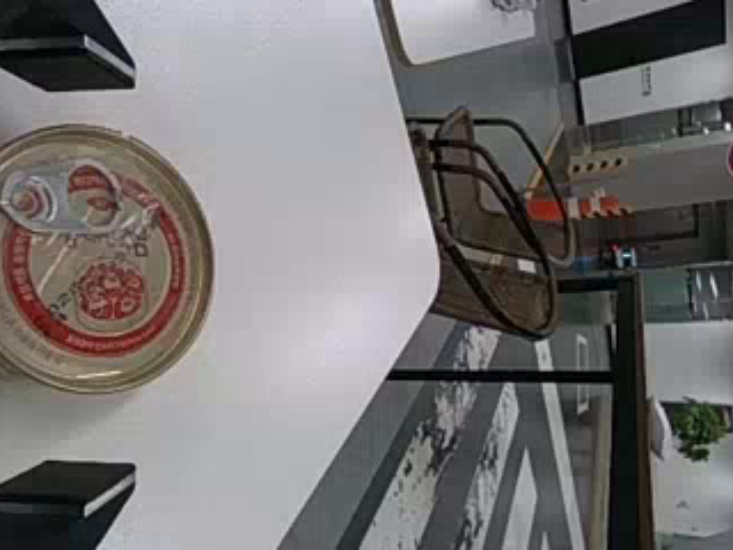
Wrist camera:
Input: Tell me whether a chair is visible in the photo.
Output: Yes, there is a chair beyond the edge of the table.
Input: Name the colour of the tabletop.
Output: White
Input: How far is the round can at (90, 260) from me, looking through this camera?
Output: 5.5 in
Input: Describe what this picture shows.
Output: A sideways view shows a round can with a pull tab between two black gripper fingers over a white table, with a chair, a patterned floor and a green plant in the background.
